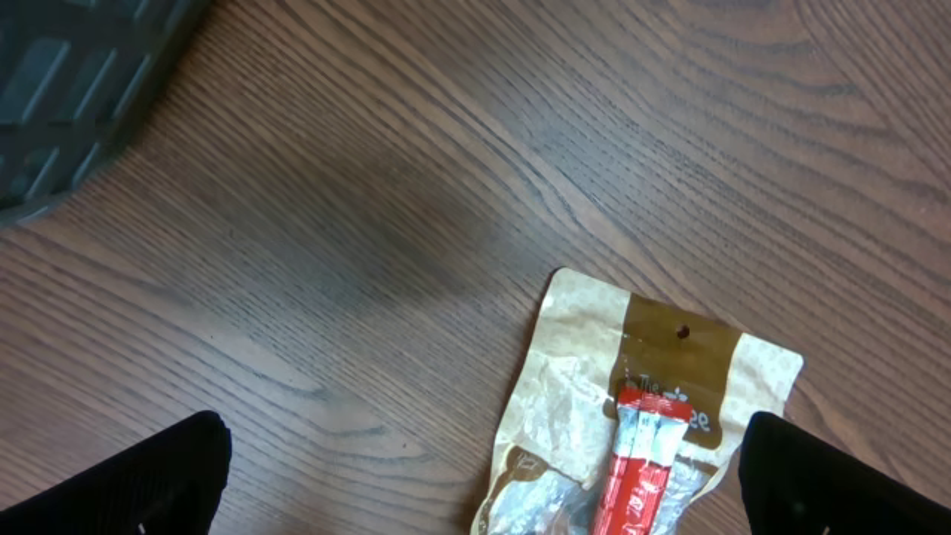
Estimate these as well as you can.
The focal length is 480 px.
Input: Determine if the end effector, advanced 5.9 centimeters along its pointing direction, would still be short of the brown pouch.
Output: Yes.
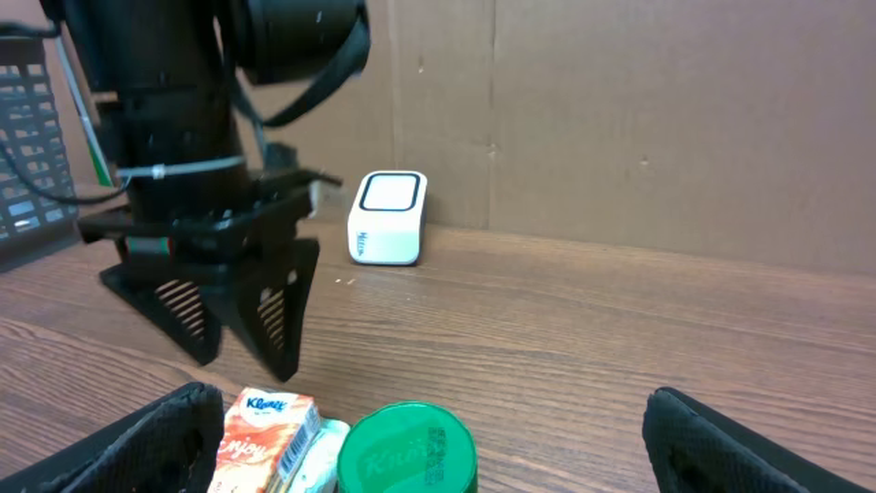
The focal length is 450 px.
Input: Determine if the end effector, advanced 10 centimeters along its pointing direction, would still be short of the green-lidded jar.
Output: No.
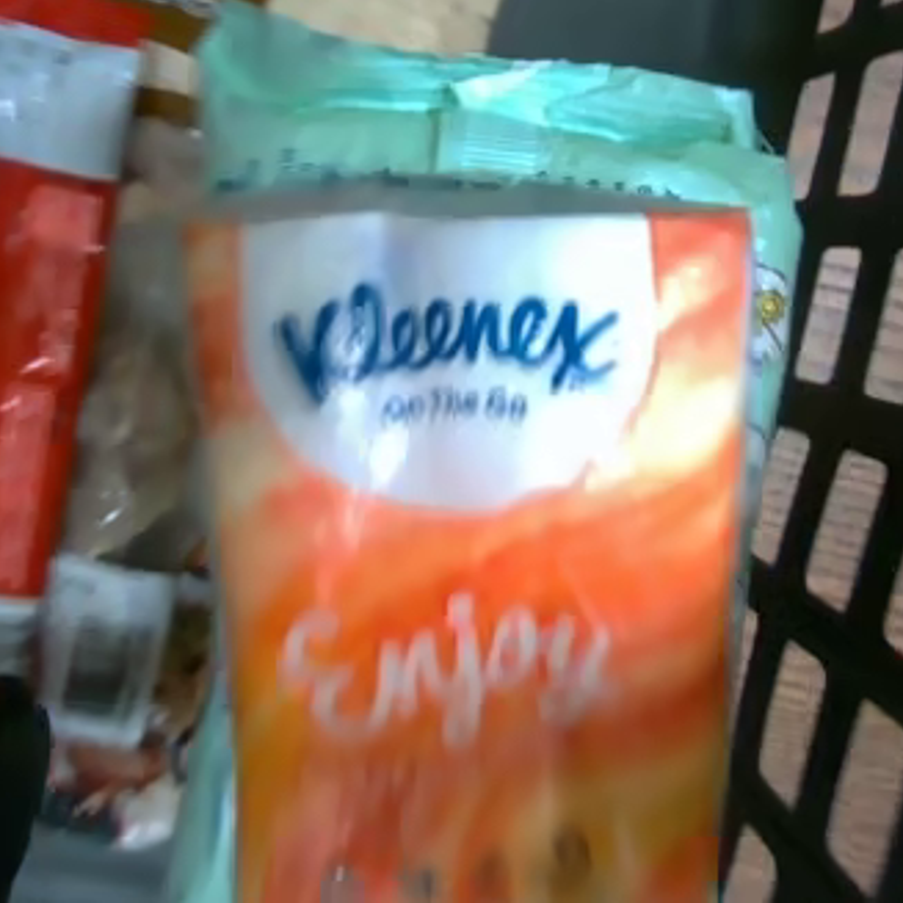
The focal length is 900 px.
Input: Determine if the end effector, advanced 5 centimeters along its pointing direction, would still be short of the red stick pack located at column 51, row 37.
Output: Yes.
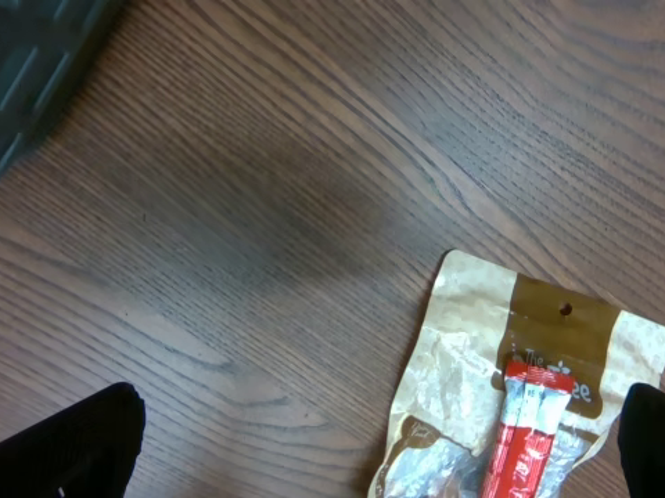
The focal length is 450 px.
Input: Determine if the end effector, advanced 9 centimeters along its pointing direction, would still be short of the brown pouch.
Output: Yes.
